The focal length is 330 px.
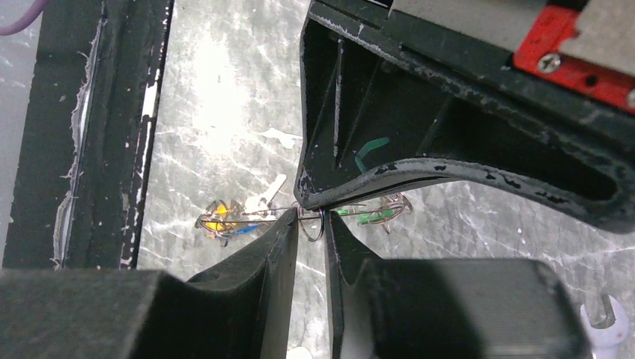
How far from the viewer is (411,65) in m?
0.069

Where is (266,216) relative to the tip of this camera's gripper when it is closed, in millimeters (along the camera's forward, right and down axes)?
(159, -48, 18)

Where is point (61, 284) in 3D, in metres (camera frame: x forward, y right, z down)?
(0.033, -0.027, 0.011)

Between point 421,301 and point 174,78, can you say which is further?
point 174,78

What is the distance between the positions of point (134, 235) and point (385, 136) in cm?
29.2

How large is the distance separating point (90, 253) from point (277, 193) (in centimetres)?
18.2

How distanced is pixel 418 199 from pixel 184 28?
28.5cm

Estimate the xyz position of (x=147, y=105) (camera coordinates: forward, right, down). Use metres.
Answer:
(0.313, -0.170, -0.070)

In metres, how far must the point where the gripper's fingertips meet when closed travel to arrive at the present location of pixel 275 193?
0.166

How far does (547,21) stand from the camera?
1.67 inches

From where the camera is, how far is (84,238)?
0.301 meters

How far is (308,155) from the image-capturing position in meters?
0.136

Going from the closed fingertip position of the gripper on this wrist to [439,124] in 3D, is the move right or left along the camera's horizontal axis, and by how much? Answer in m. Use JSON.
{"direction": "right", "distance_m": 0.031}

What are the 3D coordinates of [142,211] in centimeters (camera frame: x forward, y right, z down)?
(30.6, -17.1, 3.2)

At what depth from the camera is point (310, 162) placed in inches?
5.35

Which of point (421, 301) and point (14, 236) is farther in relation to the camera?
point (14, 236)

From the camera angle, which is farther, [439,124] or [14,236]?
[14,236]

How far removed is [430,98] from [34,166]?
0.371 m

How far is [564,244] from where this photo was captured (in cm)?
31.2

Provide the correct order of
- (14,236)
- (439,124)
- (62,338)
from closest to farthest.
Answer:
(62,338)
(439,124)
(14,236)

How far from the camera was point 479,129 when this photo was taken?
68 mm

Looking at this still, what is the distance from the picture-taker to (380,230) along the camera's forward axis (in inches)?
12.17

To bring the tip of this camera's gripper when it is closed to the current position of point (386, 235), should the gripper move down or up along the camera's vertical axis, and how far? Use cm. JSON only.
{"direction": "down", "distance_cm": 3.6}

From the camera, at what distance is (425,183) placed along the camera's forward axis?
10.4 cm

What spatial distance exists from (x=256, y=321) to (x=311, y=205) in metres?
0.079

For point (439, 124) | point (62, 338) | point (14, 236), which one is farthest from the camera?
point (14, 236)

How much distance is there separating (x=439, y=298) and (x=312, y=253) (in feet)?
0.924
